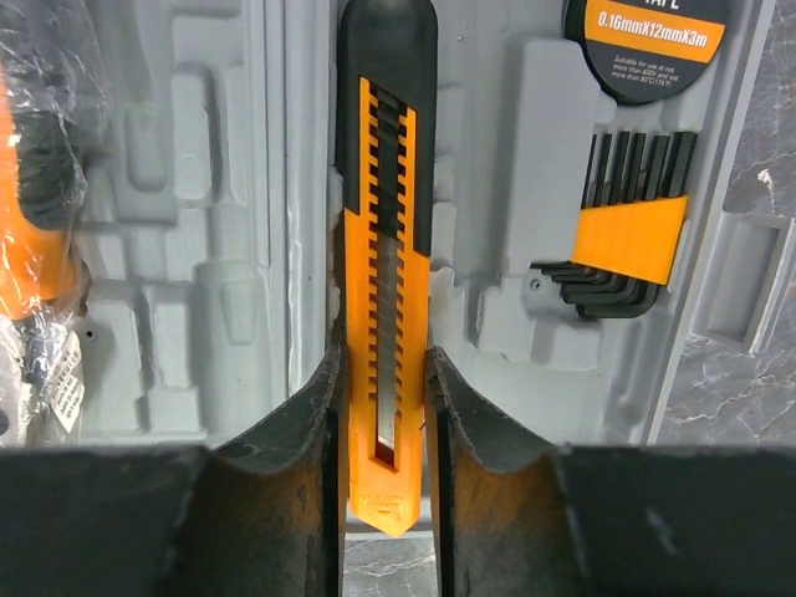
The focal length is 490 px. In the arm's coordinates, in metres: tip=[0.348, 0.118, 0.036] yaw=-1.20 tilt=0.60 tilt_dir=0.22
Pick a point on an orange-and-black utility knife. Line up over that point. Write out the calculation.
Orange-and-black utility knife: at (388, 36)
Spot straight below the gripper: (389, 357)
Error right in the image ≈ 0.001 m
Error up in the image ≈ 0.089 m
Image right, in the arm's axes = (cos(yaw), sin(yaw)) = (cos(-1.20), sin(-1.20)) = (0.362, -0.932)
Image up, in the arm's axes = (-sin(yaw), cos(yaw)) = (0.932, 0.362)
Move = error right × image right + error up × image up = 0.001 × (0.362, -0.932) + 0.089 × (0.932, 0.362) = (0.083, 0.031) m
New position = tip + move = (0.348, 0.118) + (0.083, 0.031) = (0.431, 0.149) m
Distance to move = √(0.083² + 0.031²) = 0.089 m
Lined up before moving (within 0.02 m)? 0.089 ≥ 0.02, so no
